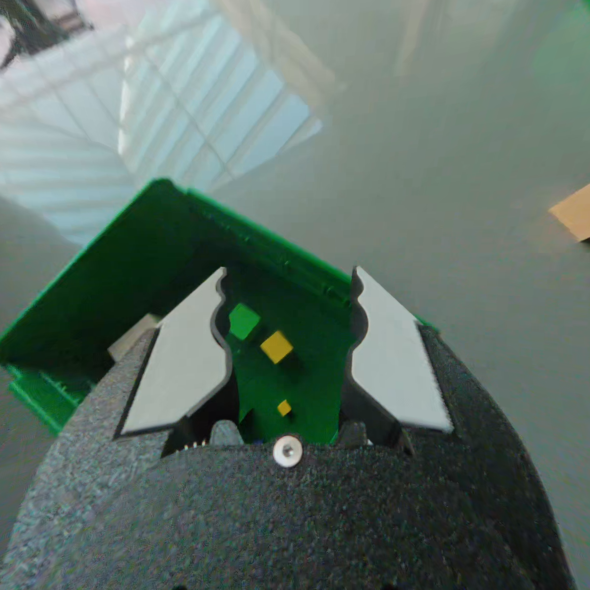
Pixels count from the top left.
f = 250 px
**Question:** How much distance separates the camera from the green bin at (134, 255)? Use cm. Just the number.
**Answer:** 25.3

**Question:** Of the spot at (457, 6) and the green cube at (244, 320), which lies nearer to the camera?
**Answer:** green cube at (244, 320)

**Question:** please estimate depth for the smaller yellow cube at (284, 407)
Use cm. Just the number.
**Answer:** 25.3

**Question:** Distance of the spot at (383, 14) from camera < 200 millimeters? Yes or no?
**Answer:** no

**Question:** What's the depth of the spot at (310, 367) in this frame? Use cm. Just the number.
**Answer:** 27.3

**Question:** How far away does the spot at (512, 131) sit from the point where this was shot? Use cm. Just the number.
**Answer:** 34.7

